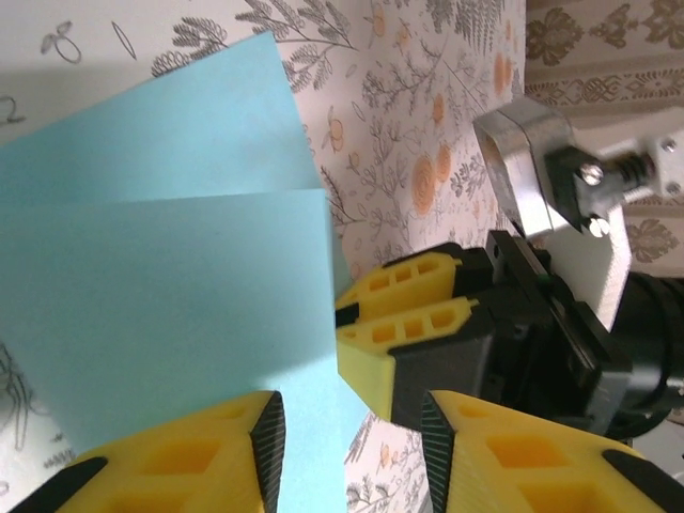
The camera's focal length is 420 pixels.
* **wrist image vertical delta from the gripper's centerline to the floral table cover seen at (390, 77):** up by 2.4 inches
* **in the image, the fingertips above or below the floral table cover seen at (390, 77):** below
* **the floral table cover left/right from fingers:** right by 0.9 inches
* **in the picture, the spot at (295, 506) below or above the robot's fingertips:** below
